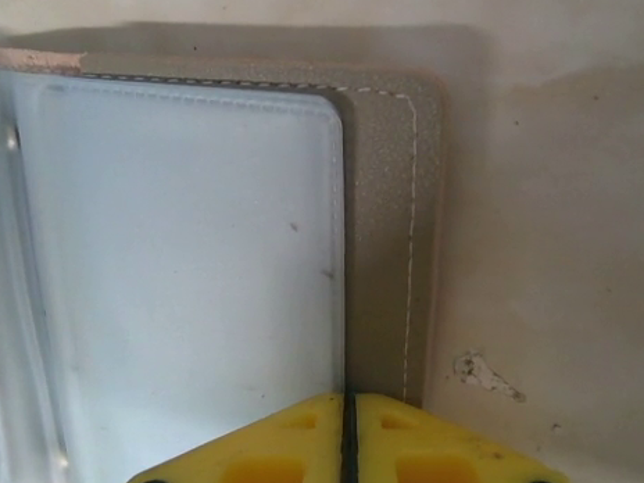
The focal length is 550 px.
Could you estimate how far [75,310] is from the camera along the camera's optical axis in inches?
4.20

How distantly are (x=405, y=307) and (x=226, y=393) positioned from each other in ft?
0.123

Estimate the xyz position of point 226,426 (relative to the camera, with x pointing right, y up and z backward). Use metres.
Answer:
(-0.017, -0.034, -0.103)

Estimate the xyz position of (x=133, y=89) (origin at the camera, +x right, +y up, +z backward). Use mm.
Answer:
(-29, 24, -86)

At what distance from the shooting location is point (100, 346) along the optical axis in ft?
0.352

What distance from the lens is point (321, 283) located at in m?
0.086

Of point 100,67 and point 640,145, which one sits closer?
point 640,145

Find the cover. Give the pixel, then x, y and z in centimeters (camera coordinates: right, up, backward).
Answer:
(383,224), at (0.9, 0.3, -8.2)

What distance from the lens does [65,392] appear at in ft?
0.379

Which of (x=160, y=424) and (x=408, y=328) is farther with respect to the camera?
(x=160, y=424)

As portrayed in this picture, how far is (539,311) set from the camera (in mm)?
81

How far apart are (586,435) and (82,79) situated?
0.323ft

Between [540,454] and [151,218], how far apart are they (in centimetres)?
7.5

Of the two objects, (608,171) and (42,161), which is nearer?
(608,171)

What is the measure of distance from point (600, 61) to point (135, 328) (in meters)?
0.088

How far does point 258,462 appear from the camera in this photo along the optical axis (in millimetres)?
73

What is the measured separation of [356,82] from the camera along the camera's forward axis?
3.05 inches

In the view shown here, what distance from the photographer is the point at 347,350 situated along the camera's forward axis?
3.55 inches
